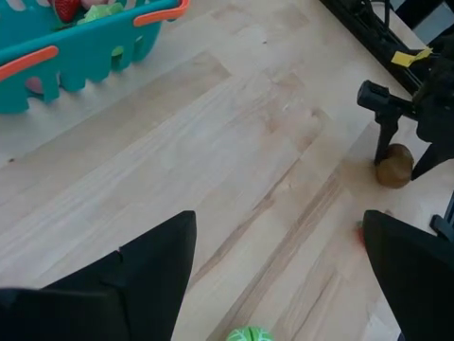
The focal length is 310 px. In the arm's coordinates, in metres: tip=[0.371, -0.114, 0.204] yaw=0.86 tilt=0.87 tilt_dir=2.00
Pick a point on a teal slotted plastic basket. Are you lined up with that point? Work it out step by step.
Teal slotted plastic basket: at (8, 48)
Going straight down, the gripper lands at: (166, 277)
Gap right in the picture ≈ -0.138 m
Gap up in the picture ≈ 0.132 m
Picture right, in the arm's axes = (cos(yaw), sin(yaw)) = (cos(0.86), sin(0.86)) = (0.652, 0.758)
Picture up, in the arm's axes = (-sin(yaw), cos(yaw)) = (-0.758, 0.652)
Move = gap right × picture right + gap up × picture up = -0.138 × (0.652, 0.758) + 0.132 × (-0.758, 0.652) = (-0.190, -0.019) m
Goal = tip + move = (0.371, -0.114) + (-0.190, -0.019) = (0.181, -0.133) m
Length of the move = √((-0.190)² + (-0.019)²) = 0.191 m
Lined up (within 0.02 m)? 0.191 ≥ 0.02, so no
